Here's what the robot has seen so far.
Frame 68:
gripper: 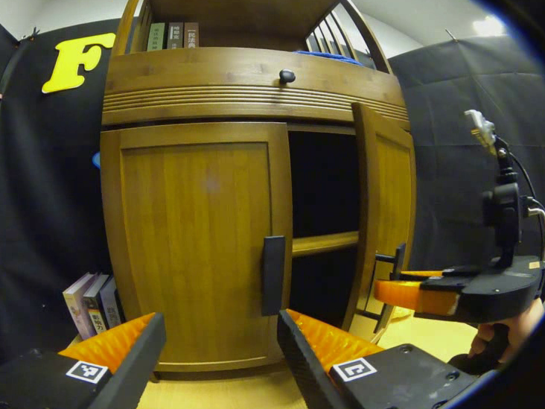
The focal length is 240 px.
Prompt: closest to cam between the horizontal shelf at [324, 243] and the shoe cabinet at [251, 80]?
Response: shoe cabinet

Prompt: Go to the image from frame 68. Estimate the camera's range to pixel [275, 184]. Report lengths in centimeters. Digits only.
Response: 36.8

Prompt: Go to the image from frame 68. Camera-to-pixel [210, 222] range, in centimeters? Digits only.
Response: 34.6

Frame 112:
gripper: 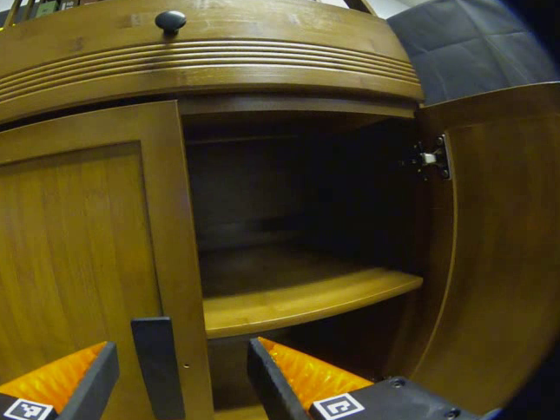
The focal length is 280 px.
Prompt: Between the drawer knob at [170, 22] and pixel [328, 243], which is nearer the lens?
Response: drawer knob at [170, 22]

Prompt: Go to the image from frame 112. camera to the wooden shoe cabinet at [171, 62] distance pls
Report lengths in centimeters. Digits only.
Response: 19.5

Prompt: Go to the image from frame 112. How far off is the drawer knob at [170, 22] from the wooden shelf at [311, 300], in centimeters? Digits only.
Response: 34.4

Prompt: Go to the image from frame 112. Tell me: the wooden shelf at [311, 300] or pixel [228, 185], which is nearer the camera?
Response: wooden shelf at [311, 300]

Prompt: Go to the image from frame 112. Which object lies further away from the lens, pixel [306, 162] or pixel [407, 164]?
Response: pixel [306, 162]

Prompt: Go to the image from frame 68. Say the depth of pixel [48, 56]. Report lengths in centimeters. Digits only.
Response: 43.0

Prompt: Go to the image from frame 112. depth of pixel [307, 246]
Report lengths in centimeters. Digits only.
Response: 53.8

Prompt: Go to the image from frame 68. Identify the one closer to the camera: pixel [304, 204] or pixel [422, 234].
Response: pixel [304, 204]

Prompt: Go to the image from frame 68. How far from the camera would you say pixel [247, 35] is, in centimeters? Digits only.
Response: 68.4

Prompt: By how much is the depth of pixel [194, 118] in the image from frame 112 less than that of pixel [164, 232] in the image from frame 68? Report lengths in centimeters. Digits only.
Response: 8.2

